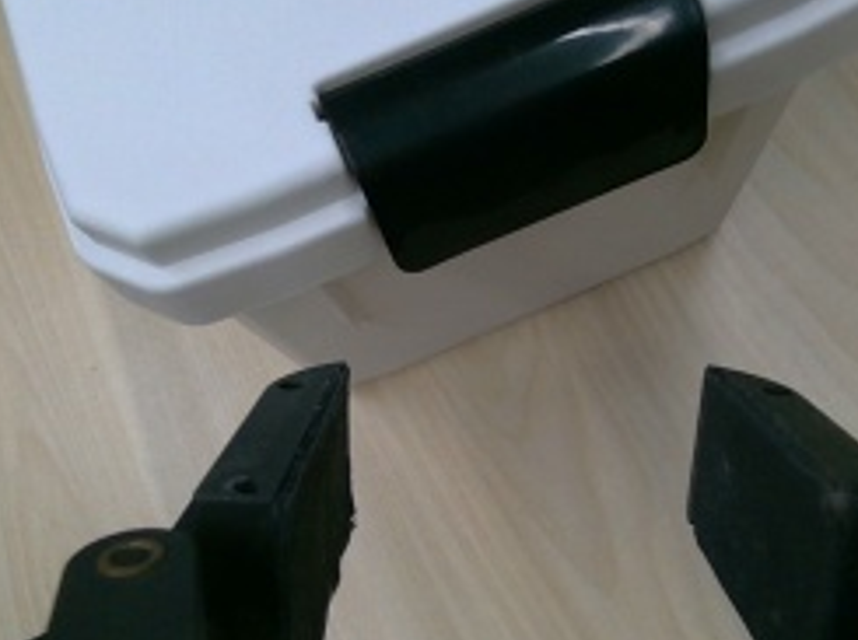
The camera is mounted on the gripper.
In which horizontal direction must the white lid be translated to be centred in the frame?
right
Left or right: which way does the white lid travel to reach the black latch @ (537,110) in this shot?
right
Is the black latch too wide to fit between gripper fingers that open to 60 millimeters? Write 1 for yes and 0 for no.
0
